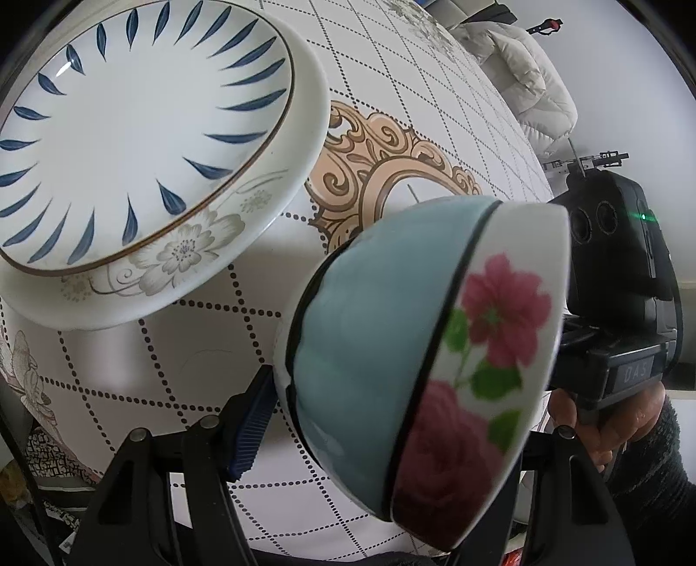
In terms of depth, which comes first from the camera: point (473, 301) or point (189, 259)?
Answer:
point (473, 301)
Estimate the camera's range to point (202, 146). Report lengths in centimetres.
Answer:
9.0
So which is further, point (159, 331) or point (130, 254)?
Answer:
point (159, 331)
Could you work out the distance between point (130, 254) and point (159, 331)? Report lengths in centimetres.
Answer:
5.5
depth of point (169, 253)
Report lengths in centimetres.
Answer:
8.3
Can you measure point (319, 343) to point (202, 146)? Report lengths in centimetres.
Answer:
9.9
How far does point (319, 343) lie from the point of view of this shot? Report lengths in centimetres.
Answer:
7.4
